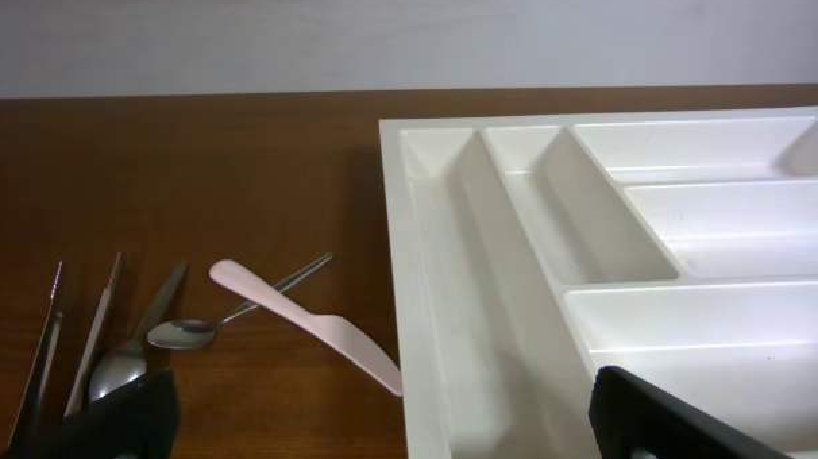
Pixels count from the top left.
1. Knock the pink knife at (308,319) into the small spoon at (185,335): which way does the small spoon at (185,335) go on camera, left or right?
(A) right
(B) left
B
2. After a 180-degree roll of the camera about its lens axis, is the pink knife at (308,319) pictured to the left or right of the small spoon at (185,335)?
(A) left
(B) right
A
